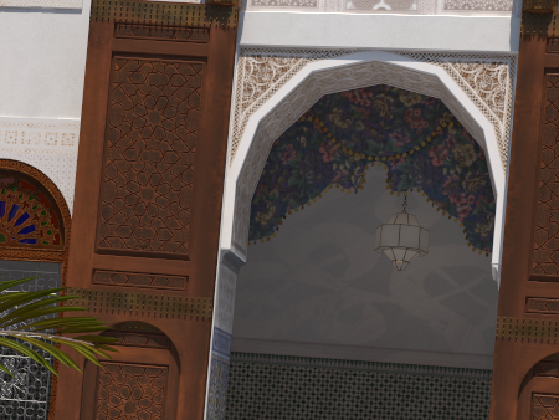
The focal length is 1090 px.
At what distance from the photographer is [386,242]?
5545 millimetres

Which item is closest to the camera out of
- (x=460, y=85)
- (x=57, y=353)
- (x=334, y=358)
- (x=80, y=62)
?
(x=57, y=353)

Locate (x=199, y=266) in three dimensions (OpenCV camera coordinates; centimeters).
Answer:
(-31, 22, 423)

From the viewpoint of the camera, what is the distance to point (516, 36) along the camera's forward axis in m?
4.24

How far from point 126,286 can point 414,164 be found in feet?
4.14

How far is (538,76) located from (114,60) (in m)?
1.62

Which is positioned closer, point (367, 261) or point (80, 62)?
point (80, 62)

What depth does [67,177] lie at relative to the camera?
14.8 feet

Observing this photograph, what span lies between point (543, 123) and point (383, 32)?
72cm

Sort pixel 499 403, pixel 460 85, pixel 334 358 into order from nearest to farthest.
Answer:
pixel 499 403
pixel 460 85
pixel 334 358

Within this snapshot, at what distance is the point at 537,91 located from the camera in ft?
13.5

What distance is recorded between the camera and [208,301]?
4200 mm

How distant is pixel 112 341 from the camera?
139 inches

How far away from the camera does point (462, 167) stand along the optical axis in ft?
14.7

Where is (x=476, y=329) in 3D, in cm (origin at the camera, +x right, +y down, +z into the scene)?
(115, 69, 631)

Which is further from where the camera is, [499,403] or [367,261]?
[367,261]

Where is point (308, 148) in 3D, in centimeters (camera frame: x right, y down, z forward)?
(12, -25, 464)

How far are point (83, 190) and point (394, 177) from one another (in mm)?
1233

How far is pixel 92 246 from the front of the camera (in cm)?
430

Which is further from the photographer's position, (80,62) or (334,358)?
(334,358)

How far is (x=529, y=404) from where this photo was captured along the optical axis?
3.88 metres

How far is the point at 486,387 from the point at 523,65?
259cm

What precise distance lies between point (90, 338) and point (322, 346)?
122 inches
